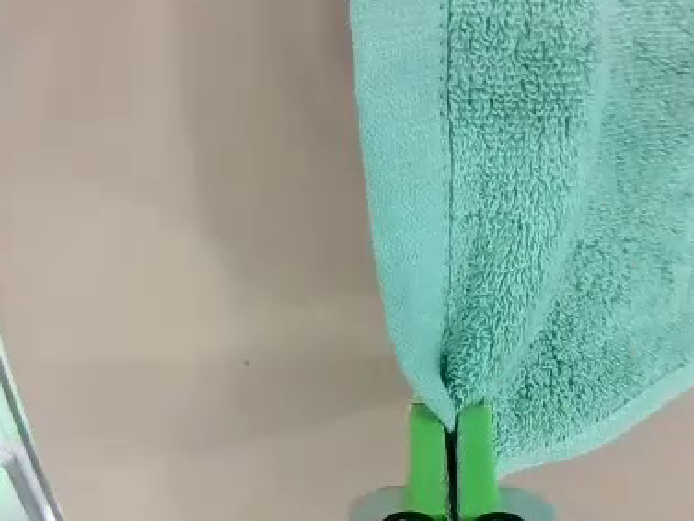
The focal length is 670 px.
The camera's distance to point 641,448 comes out to 214mm.
The segment joining point 641,448 and point 654,153 has a length of 112mm.
Along the camera's viewing axis, point 293,216 is 181mm out.
The camera sees point 669,358 at a depth of 192mm.
